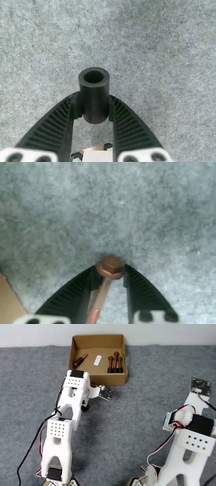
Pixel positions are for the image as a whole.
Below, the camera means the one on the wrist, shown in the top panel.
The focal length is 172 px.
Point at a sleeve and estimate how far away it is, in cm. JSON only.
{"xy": [93, 93], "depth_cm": 11.2}
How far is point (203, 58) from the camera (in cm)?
25.0
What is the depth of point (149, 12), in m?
0.24
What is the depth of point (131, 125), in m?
0.10
